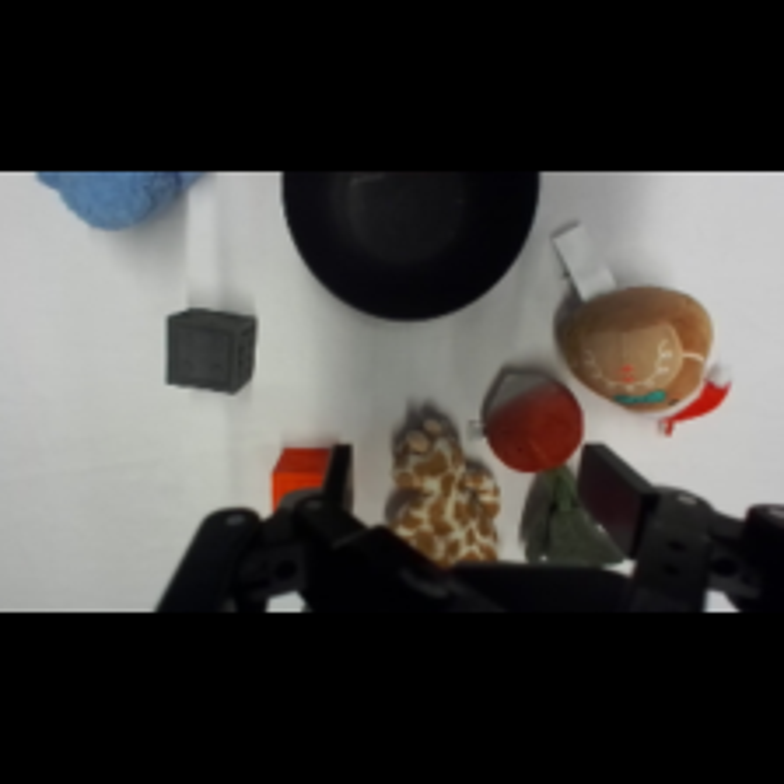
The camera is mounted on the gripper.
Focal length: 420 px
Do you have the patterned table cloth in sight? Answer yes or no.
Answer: no
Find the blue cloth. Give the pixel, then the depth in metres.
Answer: (110, 194), 0.27 metres
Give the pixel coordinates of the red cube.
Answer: (306, 474)
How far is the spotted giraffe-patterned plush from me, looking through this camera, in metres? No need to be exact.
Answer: approximately 0.37 metres
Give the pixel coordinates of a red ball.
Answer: (530, 418)
